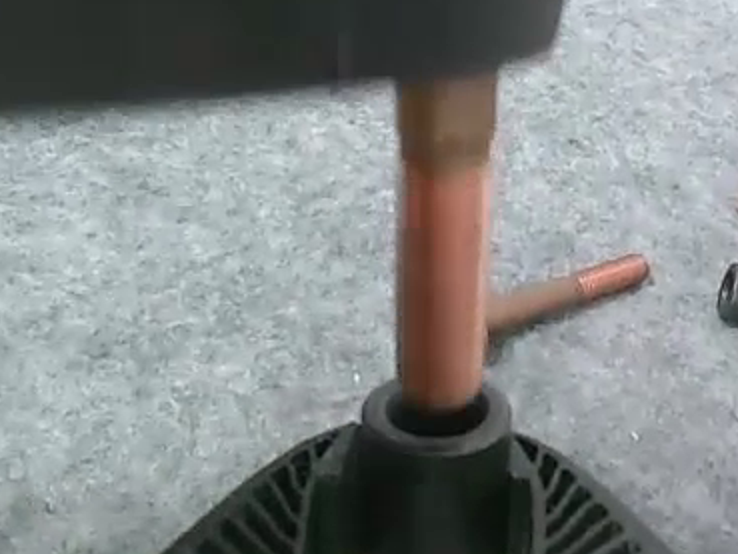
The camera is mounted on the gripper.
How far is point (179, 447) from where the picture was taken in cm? 24.2 centimeters
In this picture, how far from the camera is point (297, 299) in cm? 27.5 centimeters
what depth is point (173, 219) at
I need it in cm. 29.4 centimeters
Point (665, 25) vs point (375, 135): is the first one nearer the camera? no
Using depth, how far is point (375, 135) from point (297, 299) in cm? 7.9 centimeters
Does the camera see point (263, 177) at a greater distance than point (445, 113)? yes
